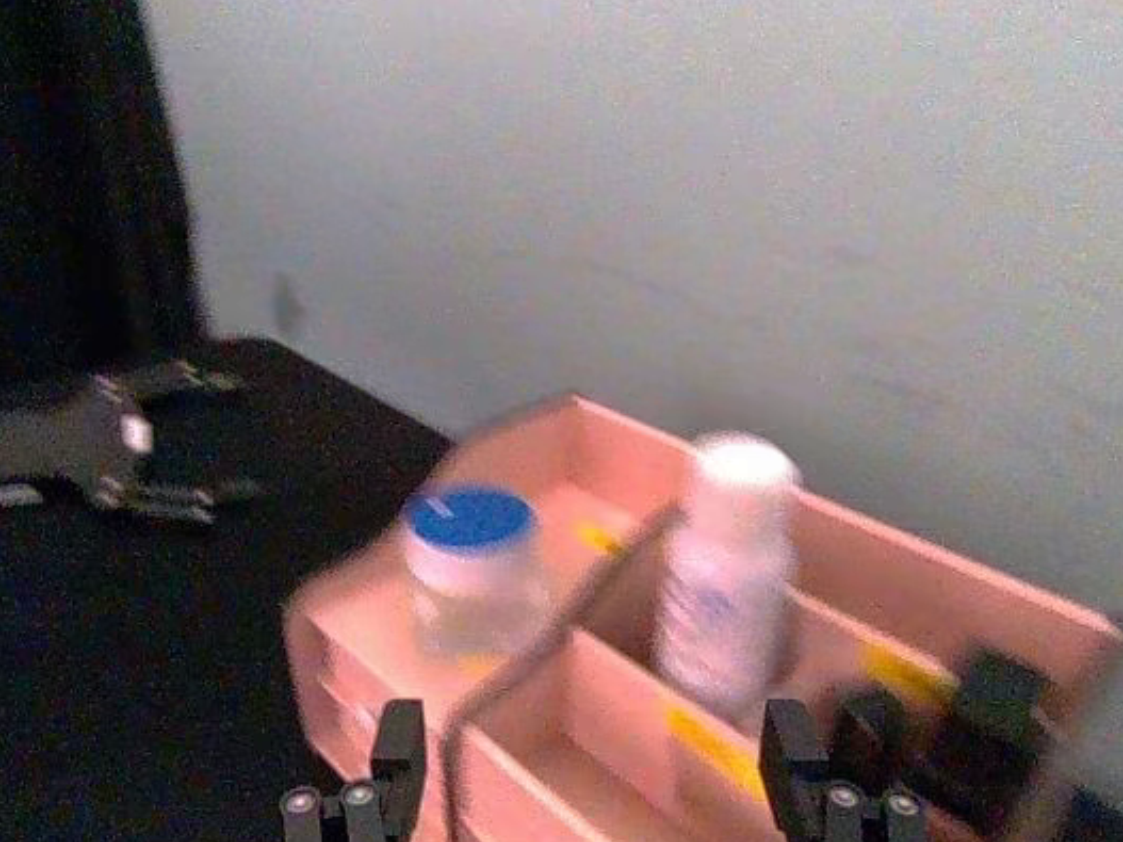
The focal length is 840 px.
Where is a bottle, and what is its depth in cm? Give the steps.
Pixel: (727, 555)
Opposite edges: (712, 710), (745, 435)
Span in pixels = √((745 - 712)² + (710 - 435)²) = 277 px
True span ≈ 10.3 cm
Depth = focal length · true span / span in pixels = 840 · 10.3 / 277 = 31.2 cm
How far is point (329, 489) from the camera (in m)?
0.642
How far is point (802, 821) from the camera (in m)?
0.135
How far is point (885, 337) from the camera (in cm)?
41.0
